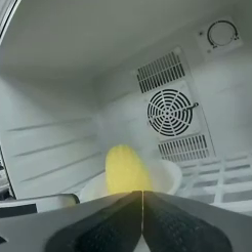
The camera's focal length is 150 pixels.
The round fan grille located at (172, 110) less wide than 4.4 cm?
Nope
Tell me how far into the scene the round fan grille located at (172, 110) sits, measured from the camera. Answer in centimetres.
Around 25.7 cm
